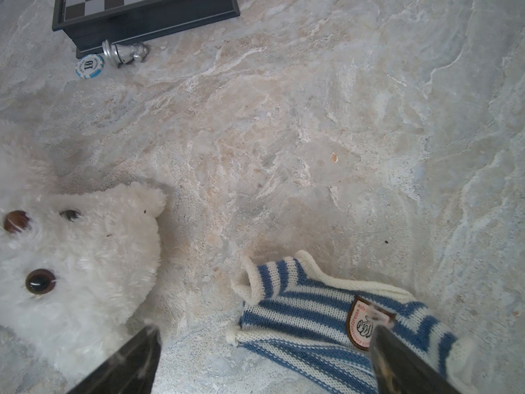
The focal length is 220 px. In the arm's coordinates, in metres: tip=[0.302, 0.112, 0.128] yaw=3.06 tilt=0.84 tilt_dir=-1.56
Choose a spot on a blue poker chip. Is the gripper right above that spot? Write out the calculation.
Blue poker chip: pixel (89, 67)
Spot straight below the gripper: (270, 320)
Offset right in the picture: about -0.252 m
Offset up in the picture: about 0.310 m
Picture right, in the arm's axes = (cos(yaw), sin(yaw)) = (cos(3.06), sin(3.06)) = (-0.997, 0.082)
Picture up, in the arm's axes = (-sin(yaw), cos(yaw)) = (-0.082, -0.997)
Move = offset right * picture right + offset up * picture up = -0.252 * (-0.997, 0.082) + 0.310 * (-0.082, -0.997) = (0.226, -0.330) m
Target = tip + move = (0.302, 0.112) + (0.226, -0.330) = (0.528, -0.218) m
Length of the move = sqrt(0.226^2 + (-0.330)^2) = 0.400 m
Lined up (within 0.02 m)? 0.400 >= 0.02, so no
